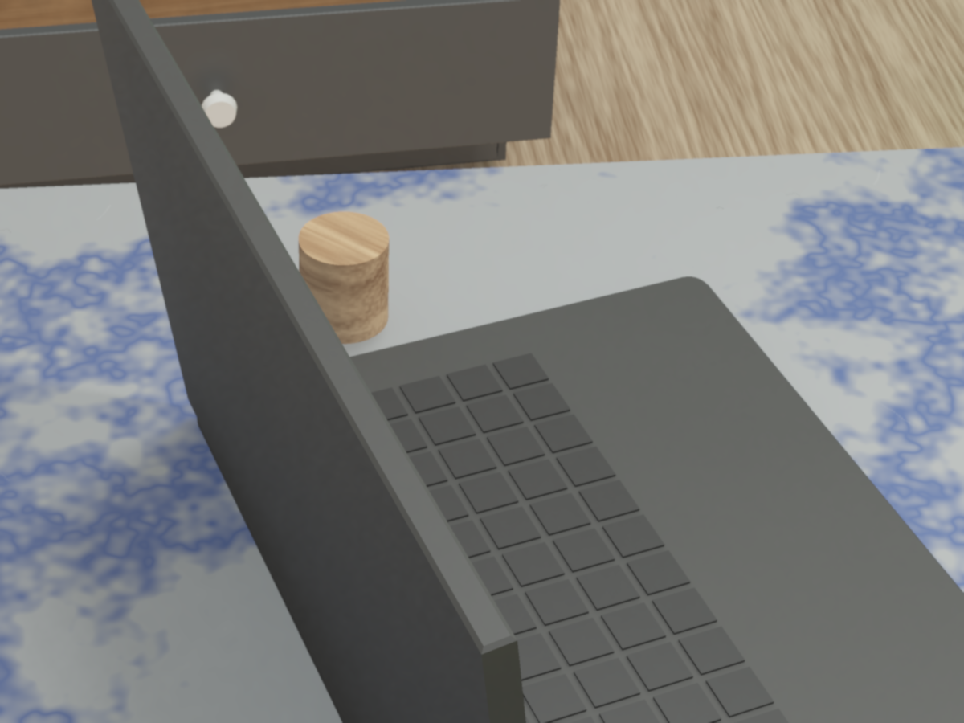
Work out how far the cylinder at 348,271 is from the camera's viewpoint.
0.79 metres
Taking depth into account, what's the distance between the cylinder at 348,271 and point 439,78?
0.91 metres
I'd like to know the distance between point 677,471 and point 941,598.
0.10 metres
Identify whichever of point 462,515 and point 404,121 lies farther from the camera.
Point 404,121
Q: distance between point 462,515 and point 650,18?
1.56 metres
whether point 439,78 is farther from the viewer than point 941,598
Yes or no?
Yes
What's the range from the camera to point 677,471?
0.74 metres
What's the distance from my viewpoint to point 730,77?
2.12 metres
